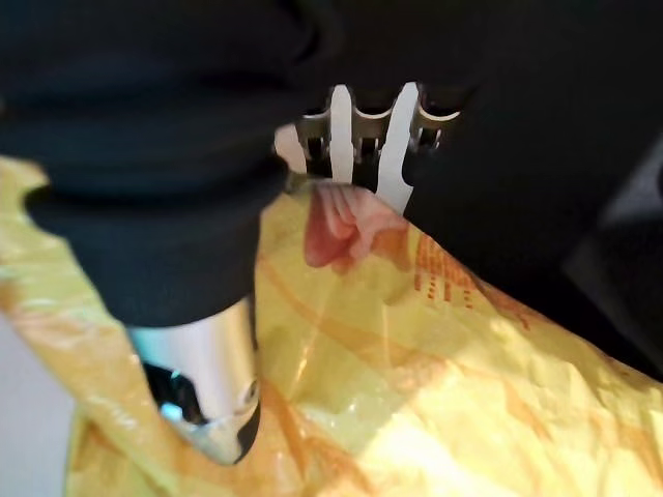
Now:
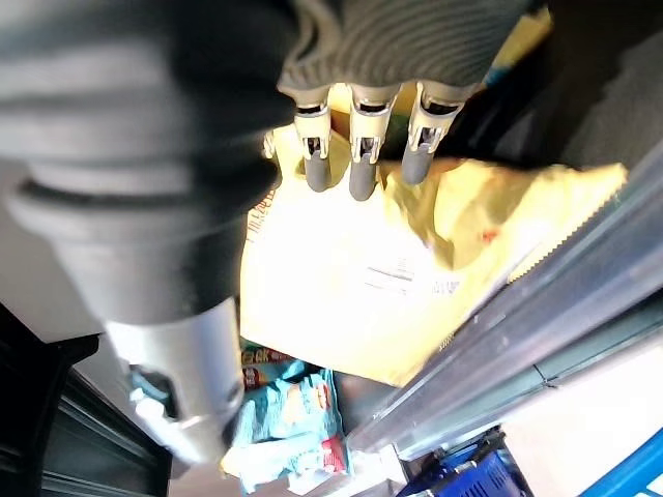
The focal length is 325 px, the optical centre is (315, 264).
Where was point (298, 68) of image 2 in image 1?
moved
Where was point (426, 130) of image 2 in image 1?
on the gripper
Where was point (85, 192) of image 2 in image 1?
moved
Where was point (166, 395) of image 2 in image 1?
on the gripper
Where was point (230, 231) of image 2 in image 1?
on the gripper
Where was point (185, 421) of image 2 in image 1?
on the gripper
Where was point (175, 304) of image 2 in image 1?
on the gripper
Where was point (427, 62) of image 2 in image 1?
on the gripper
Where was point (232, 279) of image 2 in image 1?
on the gripper
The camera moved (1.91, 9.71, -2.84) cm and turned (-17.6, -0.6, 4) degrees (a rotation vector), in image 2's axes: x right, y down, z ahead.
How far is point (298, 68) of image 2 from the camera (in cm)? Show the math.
In image 1: it moved, so can't triangulate
Estimated depth ~ 6.7 cm
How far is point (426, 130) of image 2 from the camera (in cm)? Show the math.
In image 1: it moves with the camera, so can't triangulate
Estimated depth ~ 13.4 cm
